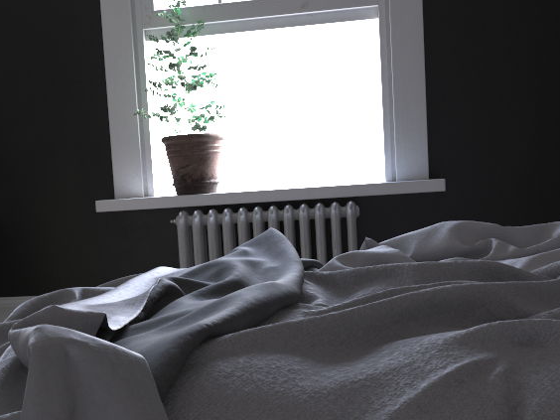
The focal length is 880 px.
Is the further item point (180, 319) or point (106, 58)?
point (106, 58)

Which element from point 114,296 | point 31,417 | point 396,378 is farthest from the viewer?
point 114,296

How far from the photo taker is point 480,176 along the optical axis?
5.21 metres

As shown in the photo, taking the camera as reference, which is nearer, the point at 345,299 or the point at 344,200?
the point at 345,299

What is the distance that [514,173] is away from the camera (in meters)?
5.19

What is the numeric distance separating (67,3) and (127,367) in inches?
179

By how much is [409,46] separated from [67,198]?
2.24 meters

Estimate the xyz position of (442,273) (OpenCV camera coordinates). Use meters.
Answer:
(0.38, 0.15, 2.09)

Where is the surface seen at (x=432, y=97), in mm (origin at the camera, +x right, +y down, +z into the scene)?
(863, -635, 5215)

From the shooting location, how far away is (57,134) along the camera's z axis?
543 cm

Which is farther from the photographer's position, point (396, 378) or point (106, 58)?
point (106, 58)

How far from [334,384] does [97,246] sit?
4.29 meters

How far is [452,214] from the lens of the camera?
523cm

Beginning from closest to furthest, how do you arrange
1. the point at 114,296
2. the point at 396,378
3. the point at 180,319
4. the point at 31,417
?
the point at 31,417, the point at 396,378, the point at 180,319, the point at 114,296

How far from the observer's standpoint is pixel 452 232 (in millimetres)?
2475

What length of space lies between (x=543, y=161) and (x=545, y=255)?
3162 mm

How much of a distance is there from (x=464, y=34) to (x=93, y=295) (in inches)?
135

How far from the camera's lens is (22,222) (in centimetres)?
548

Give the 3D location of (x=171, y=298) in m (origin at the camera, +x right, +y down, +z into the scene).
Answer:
(-0.25, 0.21, 2.03)

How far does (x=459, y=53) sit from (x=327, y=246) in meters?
1.32

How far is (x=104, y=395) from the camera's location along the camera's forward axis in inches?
47.1

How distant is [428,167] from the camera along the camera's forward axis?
5096 mm

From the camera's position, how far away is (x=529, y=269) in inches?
83.9
